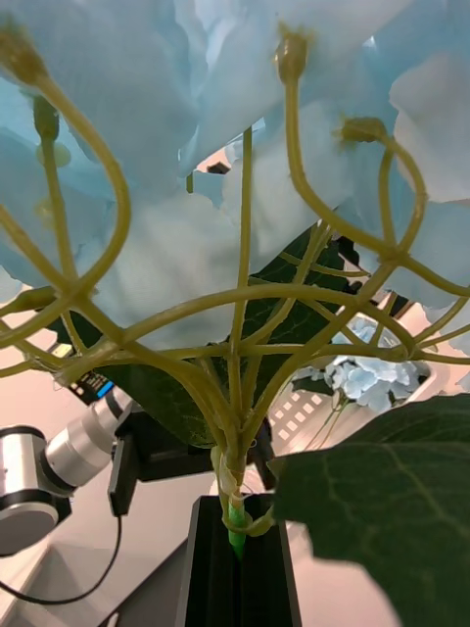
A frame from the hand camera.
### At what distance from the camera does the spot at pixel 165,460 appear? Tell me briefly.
Depth: 30 cm.

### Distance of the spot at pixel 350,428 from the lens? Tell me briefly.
It's 66 cm away.

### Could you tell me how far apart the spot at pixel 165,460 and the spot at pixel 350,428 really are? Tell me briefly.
roughly 45 cm

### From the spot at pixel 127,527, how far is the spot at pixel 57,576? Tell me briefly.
Best guess: 61 cm.

